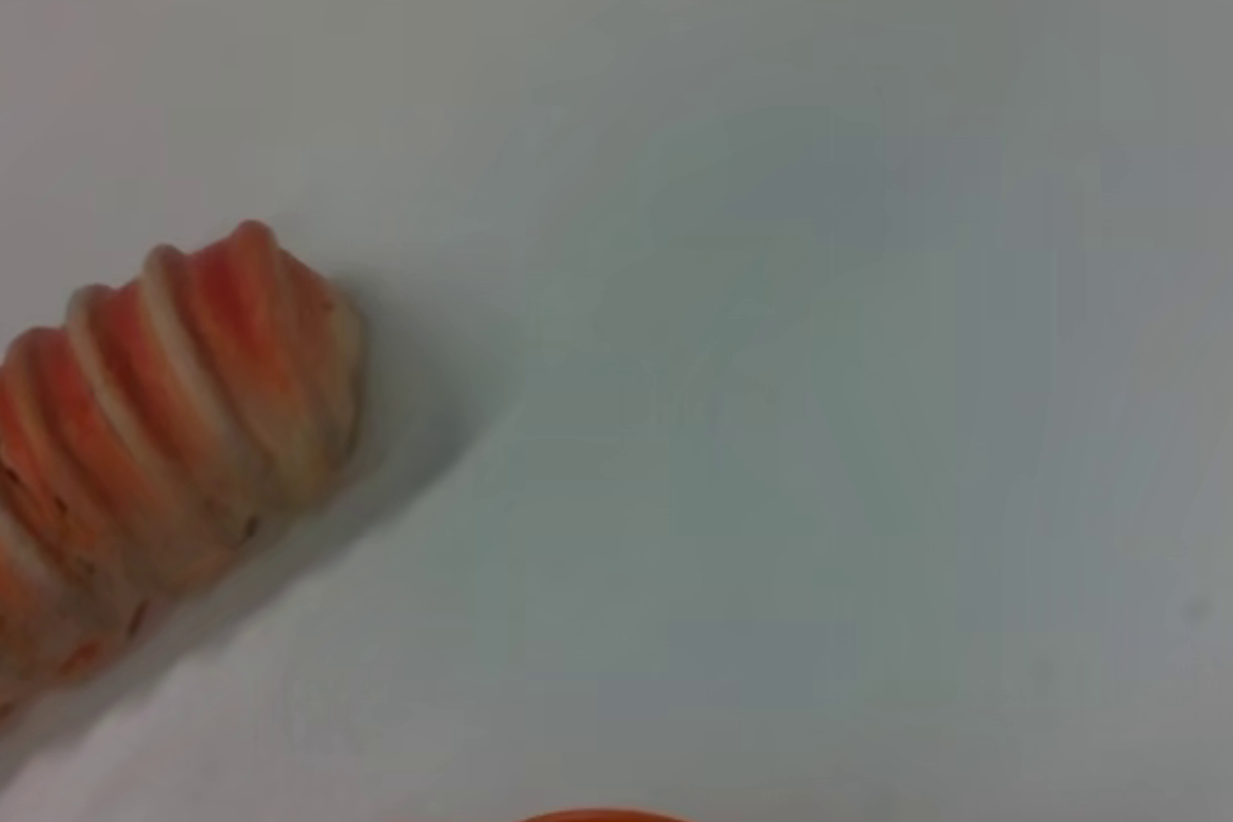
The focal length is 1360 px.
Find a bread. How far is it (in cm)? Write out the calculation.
Position in the image: (111, 445)
Edges: (12, 342), (193, 591)
Size in the image = √((193 - 12)² + (591 - 342)²) = 308 px
Real size ≈ 6.0 cm
Depth = focal length · real size / size in the image = 1360 · 6.0 / 308 = 26.5 cm
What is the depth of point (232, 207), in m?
0.320
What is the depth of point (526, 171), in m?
0.300
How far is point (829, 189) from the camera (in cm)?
27.6
